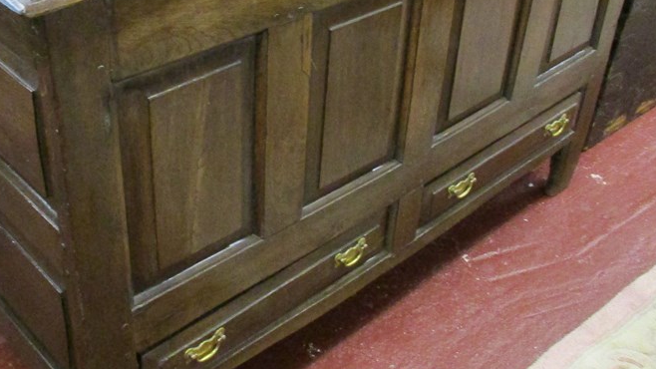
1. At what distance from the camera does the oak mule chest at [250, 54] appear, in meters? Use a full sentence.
In camera coordinates, the oak mule chest at [250, 54] has a depth of 1.60 meters.
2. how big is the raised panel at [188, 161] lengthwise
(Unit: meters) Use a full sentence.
The longest side of the raised panel at [188, 161] is approximately 0.32 meters.
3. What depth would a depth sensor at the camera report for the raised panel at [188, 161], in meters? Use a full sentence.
The depth of the raised panel at [188, 161] is 1.61 meters.
